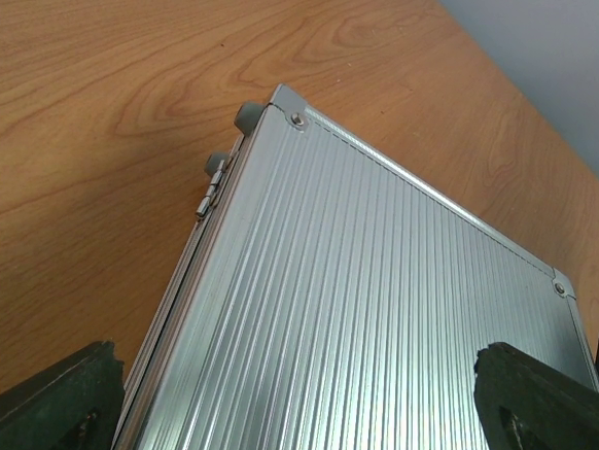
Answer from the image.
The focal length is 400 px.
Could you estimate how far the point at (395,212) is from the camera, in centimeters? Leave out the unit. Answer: 17.3
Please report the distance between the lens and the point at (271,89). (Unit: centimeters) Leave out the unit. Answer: 27.9
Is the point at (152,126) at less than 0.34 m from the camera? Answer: Yep
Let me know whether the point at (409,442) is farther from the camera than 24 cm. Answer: Nope
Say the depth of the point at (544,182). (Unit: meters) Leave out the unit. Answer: 0.481
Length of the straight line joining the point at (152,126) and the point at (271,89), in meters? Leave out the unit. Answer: 0.100
